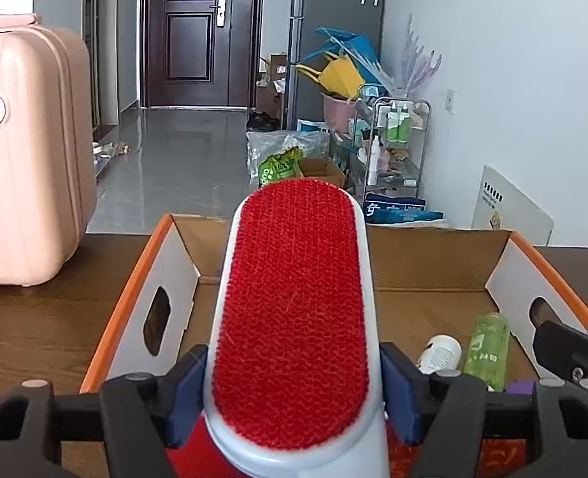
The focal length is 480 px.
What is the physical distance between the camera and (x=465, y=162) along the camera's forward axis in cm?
156.6

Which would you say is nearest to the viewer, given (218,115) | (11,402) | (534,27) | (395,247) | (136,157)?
(11,402)

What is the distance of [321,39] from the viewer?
2.578 metres

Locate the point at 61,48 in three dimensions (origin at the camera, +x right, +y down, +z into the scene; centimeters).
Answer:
(-20.0, -16.3, 35.2)

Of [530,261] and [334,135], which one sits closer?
[530,261]

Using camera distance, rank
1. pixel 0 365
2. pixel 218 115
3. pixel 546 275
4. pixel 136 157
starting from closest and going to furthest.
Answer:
1. pixel 0 365
2. pixel 546 275
3. pixel 136 157
4. pixel 218 115

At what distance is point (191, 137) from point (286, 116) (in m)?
0.983

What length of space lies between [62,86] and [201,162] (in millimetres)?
2819

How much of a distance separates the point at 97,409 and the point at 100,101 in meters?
3.941

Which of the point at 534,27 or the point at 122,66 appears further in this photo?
the point at 122,66

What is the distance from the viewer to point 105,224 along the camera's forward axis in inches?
87.81

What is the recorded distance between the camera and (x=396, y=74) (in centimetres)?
237.4

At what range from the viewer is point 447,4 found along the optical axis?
5.539ft

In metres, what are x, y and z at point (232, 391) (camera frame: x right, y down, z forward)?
(-0.017, 0.042, 0.126)

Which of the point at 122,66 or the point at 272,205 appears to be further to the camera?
the point at 122,66

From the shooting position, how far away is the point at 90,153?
44.5 centimetres

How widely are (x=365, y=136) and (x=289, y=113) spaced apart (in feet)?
3.316

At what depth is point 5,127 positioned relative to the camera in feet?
1.047

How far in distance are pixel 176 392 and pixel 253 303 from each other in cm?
5.0

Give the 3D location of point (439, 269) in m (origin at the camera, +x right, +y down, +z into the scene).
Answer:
(0.138, 0.029, 0.438)

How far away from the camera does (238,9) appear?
407.7cm

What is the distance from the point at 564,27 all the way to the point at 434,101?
0.908m

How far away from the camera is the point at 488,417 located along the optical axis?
3.69 inches
